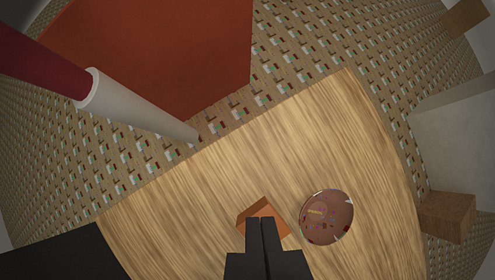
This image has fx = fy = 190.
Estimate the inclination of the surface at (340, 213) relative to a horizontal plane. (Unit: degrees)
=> 54 deg
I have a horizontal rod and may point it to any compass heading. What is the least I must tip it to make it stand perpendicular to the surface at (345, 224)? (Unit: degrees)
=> 18 deg
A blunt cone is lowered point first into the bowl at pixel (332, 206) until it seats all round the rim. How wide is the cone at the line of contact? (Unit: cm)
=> 8.1 cm
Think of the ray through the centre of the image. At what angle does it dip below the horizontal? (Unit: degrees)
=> 84 deg
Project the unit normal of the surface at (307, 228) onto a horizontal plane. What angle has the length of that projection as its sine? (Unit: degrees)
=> 54 deg
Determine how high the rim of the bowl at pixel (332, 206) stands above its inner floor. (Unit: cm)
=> 4.0 cm
